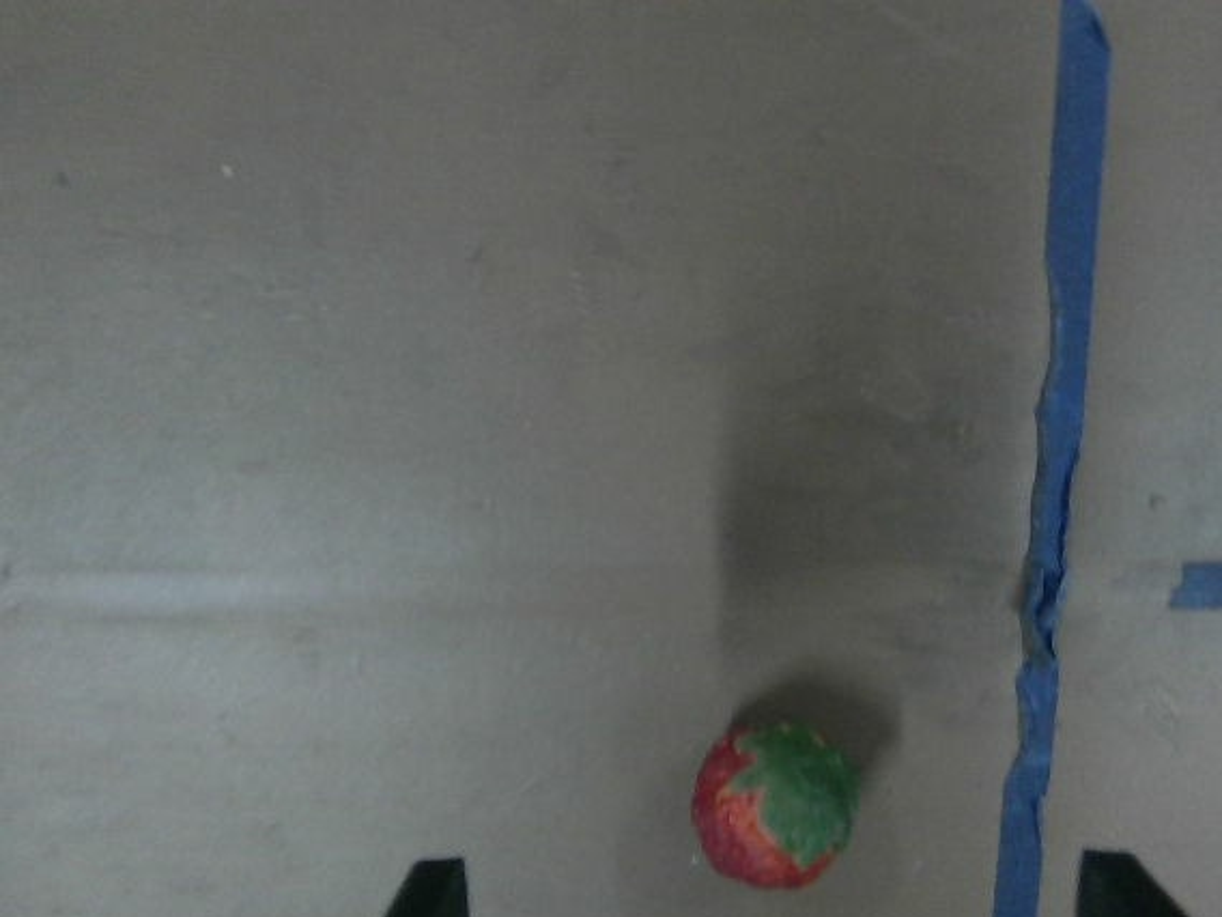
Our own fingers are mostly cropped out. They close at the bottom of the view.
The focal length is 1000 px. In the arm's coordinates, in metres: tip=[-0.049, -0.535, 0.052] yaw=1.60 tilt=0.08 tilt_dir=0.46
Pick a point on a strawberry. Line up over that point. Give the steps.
Strawberry: at (777, 795)
Where the gripper would land: (753, 804)
Offset right in the image ~ 0.004 m
Offset up in the image ~ 0.002 m
Image right, in the arm's axes = (cos(yaw), sin(yaw)) = (cos(1.60), sin(1.60)) = (-0.029, 1.000)
Image up, in the arm's axes = (-sin(yaw), cos(yaw)) = (-1.000, -0.029)
Move = offset right * image right + offset up * image up = 0.004 * (-0.029, 1.000) + 0.002 * (-1.000, -0.029) = (-0.002, 0.004) m
Target = tip + move = (-0.049, -0.535) + (-0.002, 0.004) = (-0.051, -0.531) m
Length of the move = sqrt((-0.002)**2 + 0.004**2) = 0.004 m
Lined up before moving (within 0.02 m)? 0.004 < 0.02, so yes
